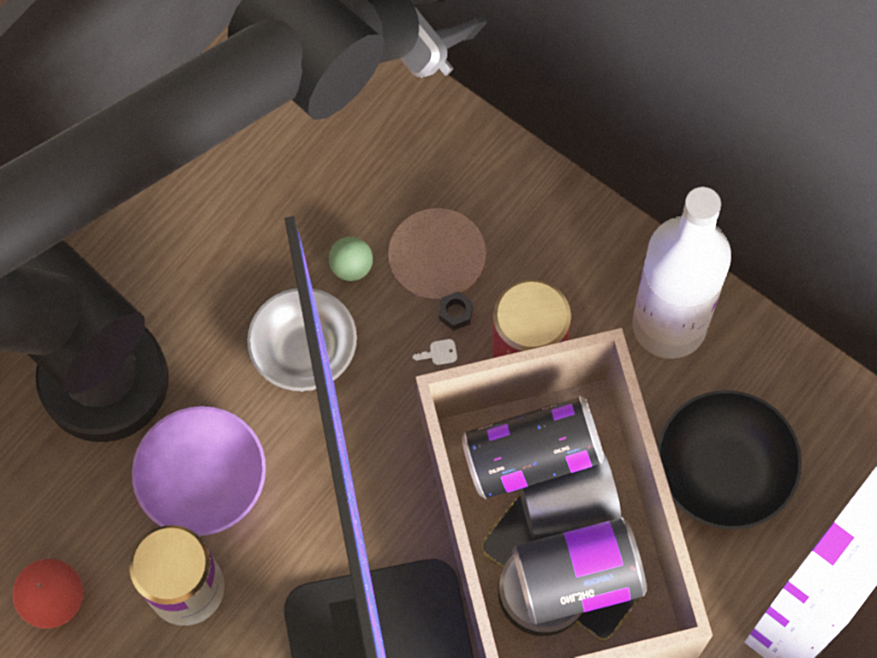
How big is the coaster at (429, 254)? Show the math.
True span ≈ 9.9 cm
Edge pixels: (389, 254), (485, 254)
Span in pixels = 485 - 389 = 96 px
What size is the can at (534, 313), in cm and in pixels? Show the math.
True span ≈ 7.4 cm
Edge pixels: (493, 323), (568, 305)
Span in pixels = √((568 - 493)² + (323 - 305)²) = 77 px
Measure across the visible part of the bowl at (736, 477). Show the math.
True span ≈ 13.8 cm
Edge pixels: (712, 392), (751, 526)
Span in pixels = √((751 - 712)² + (526 - 392)²) = 140 px
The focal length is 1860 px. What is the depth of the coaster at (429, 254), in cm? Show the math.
Depth = focal length · true span / span in pixels = 1860 · 9.9 / 96 = 191.8 cm
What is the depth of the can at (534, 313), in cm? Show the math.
Depth = focal length · true span / span in pixels = 1860 · 7.4 / 77 = 178.8 cm
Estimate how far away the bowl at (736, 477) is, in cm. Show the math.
Depth = focal length · true span / span in pixels = 1860 · 13.8 / 140 = 183.3 cm
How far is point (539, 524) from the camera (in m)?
1.753
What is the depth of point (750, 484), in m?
1.822
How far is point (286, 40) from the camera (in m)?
1.644
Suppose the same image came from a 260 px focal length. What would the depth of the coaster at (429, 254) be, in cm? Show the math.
Depth = focal length · true span / span in pixels = 260 · 9.9 / 96 = 26.8 cm
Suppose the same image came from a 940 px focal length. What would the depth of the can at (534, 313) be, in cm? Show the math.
Depth = focal length · true span / span in pixels = 940 · 7.4 / 77 = 90.3 cm
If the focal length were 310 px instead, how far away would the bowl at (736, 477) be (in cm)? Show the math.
Depth = focal length · true span / span in pixels = 310 · 13.8 / 140 = 30.6 cm
